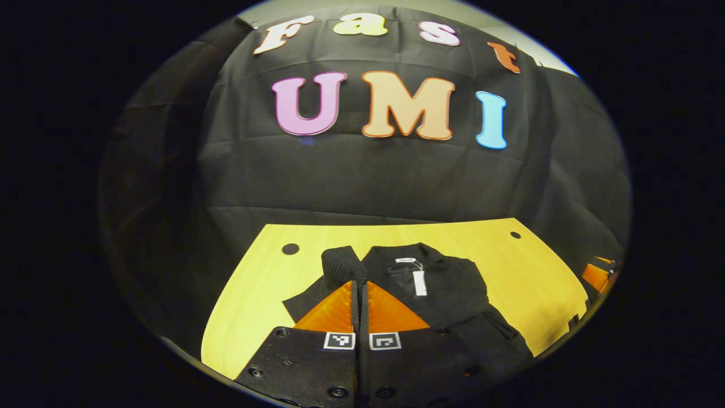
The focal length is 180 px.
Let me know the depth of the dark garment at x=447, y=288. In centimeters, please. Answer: 31.2
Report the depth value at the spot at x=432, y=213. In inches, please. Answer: 27.9
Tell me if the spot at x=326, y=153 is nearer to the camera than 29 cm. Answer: no
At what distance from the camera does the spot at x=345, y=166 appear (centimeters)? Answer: 63.4
